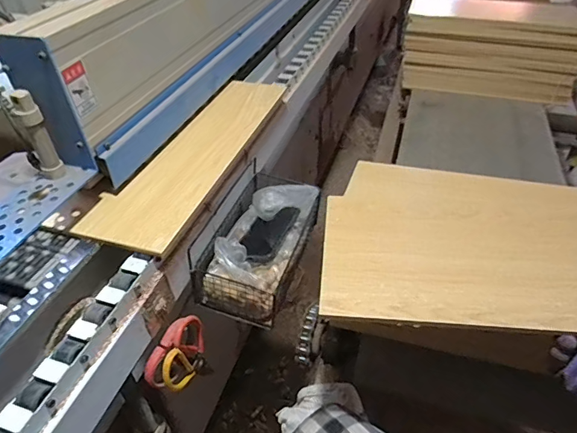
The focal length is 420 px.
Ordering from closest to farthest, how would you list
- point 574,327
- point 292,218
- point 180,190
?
point 574,327
point 180,190
point 292,218

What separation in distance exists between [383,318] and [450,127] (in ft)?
2.956

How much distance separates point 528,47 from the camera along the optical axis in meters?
1.324

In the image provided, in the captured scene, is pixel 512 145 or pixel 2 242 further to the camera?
pixel 512 145

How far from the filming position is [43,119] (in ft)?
1.737

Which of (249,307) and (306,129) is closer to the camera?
(249,307)

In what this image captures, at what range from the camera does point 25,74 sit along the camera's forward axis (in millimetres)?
498

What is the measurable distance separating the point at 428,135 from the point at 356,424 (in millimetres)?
813

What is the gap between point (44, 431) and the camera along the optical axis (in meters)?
0.415

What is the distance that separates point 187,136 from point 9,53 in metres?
0.301

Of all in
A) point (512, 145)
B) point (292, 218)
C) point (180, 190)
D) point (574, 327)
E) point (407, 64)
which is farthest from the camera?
point (407, 64)

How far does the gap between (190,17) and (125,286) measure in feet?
1.621

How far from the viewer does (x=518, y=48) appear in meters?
1.333

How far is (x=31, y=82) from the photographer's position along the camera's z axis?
505 millimetres

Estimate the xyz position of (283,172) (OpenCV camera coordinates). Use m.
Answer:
(-0.018, -0.142, 1.375)

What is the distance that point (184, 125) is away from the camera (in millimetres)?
793

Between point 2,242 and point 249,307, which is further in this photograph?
point 249,307

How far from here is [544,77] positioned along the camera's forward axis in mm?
1372

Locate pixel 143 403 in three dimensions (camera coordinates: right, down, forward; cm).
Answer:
(-20.6, 26.5, 60.3)

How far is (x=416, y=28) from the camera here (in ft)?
4.333

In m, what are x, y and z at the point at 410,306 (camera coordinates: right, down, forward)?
(0.142, 0.104, 0.492)

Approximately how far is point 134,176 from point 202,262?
0.173 meters

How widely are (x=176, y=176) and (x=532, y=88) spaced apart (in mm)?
1294
